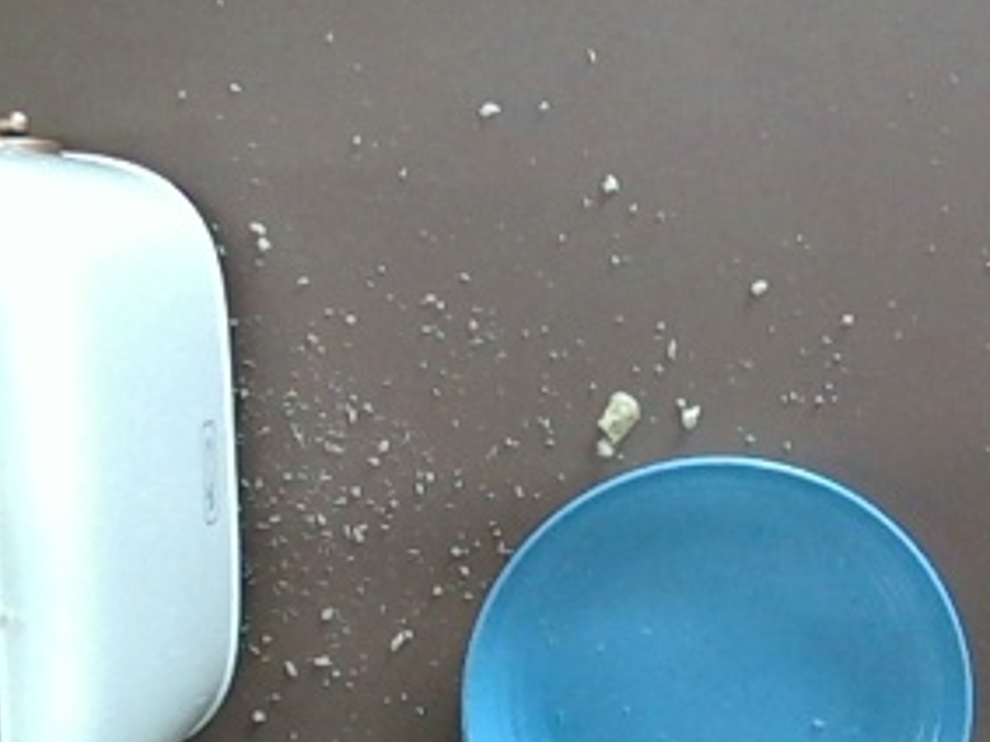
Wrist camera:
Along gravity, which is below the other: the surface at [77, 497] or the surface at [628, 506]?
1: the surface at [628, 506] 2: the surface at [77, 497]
1: the surface at [628, 506]
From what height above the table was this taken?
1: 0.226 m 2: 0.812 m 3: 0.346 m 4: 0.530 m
4: 0.530 m
